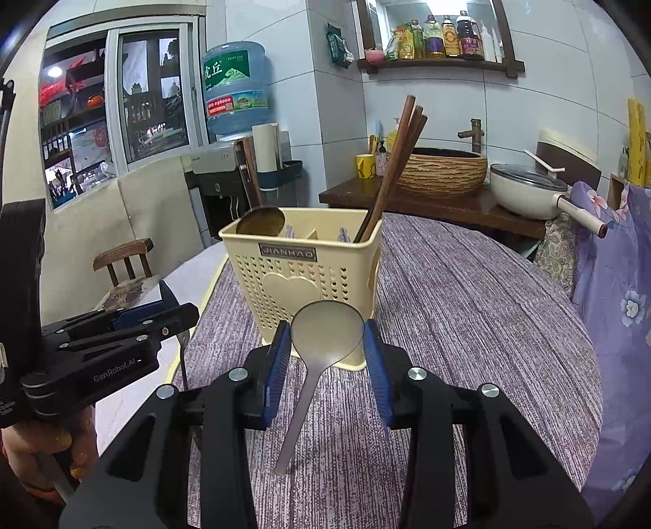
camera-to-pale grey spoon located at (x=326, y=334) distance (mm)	120
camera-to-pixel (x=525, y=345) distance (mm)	230
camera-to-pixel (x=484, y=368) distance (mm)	221
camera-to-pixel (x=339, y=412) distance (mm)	210
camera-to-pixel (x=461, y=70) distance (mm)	717
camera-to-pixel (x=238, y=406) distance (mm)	61
